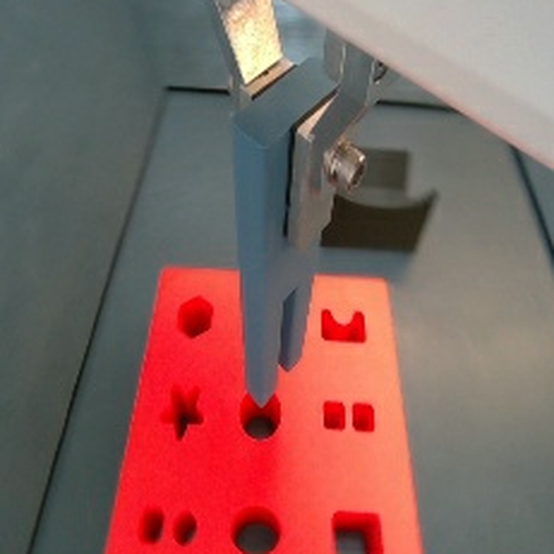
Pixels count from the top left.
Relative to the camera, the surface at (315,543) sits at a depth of 27.5 cm.
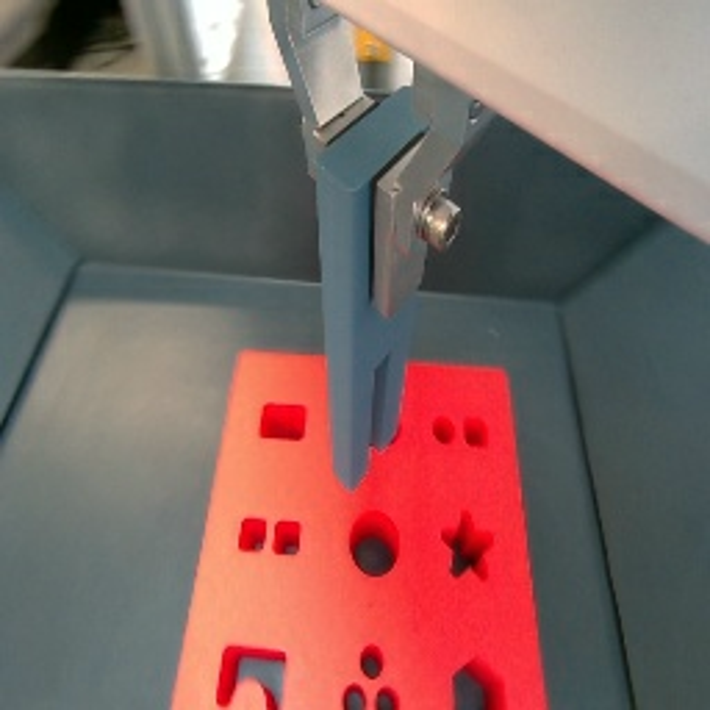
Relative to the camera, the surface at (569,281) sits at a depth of 44.2 cm.
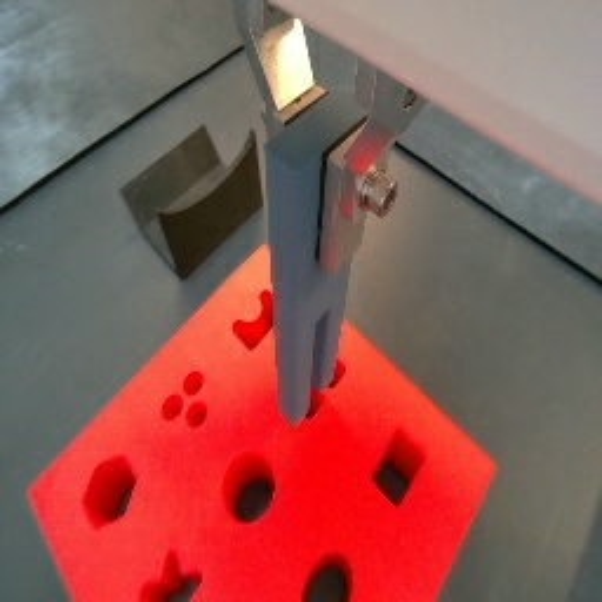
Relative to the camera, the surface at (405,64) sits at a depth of 7.6 cm.
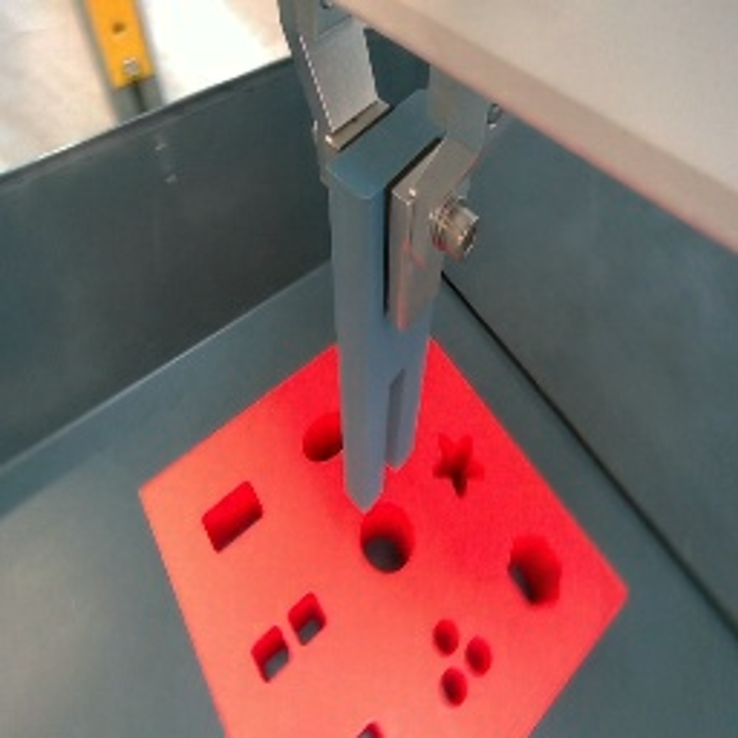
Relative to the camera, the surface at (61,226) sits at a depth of 31.7 cm.
